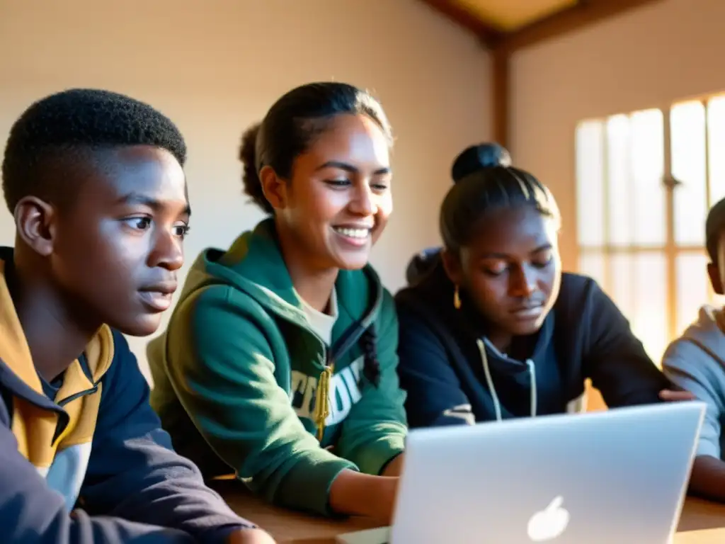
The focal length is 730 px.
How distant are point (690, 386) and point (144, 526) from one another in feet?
2.73

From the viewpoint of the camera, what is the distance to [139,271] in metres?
0.75

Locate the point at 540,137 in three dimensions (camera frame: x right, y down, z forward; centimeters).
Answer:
(71, -53, 292)

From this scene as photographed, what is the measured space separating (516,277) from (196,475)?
0.60 metres

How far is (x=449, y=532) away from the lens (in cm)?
63

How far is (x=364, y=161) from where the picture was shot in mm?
1073

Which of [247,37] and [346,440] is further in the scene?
[247,37]

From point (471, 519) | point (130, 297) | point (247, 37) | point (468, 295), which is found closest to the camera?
point (471, 519)

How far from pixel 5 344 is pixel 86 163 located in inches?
7.7

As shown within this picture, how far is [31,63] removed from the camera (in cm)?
241

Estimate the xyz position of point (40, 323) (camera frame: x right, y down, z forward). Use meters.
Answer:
(-0.33, 0.05, 0.75)

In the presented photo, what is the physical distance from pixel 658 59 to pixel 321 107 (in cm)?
171

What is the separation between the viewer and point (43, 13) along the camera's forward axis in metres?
2.44

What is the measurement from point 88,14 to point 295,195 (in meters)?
1.81

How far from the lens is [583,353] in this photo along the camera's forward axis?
128 centimetres

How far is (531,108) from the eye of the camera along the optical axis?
297 cm

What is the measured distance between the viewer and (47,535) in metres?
0.60

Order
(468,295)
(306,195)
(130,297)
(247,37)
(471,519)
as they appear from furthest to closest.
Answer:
1. (247,37)
2. (468,295)
3. (306,195)
4. (130,297)
5. (471,519)

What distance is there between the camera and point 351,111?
1.10 m

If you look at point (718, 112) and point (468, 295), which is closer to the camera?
point (468, 295)

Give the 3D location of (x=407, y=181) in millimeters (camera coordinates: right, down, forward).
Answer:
(185, -370, 3014)

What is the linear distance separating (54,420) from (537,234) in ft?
2.51
